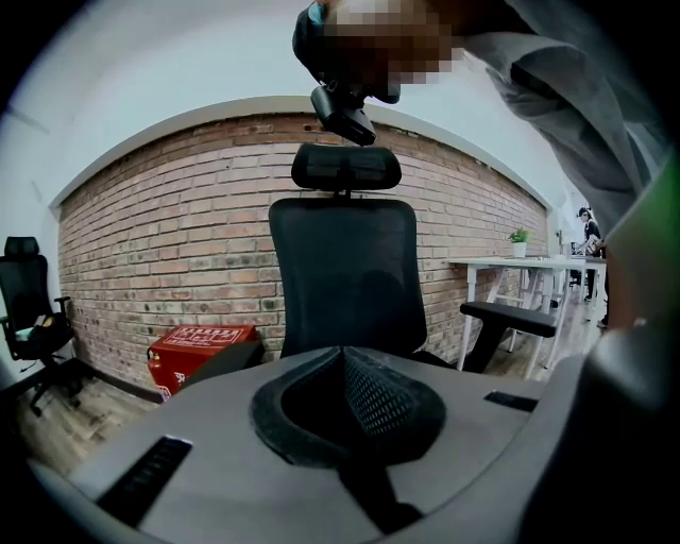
> Please identify which of pixel (473, 293) and pixel (440, 190) is nearest the camera.
A) pixel (473, 293) B) pixel (440, 190)
A)
> How far back from the lens is pixel (447, 318)?
A) 77.6 inches B) 49.6 inches C) 20.3 inches D) 31.7 inches
D)
> Is the camera more than 30 inches away from pixel (264, 221)?
A) No B) Yes
A)
> Looking at this photo, is pixel (472, 328) or pixel (219, 279) farther from where the picture was taken?
A) pixel (472, 328) B) pixel (219, 279)
A)
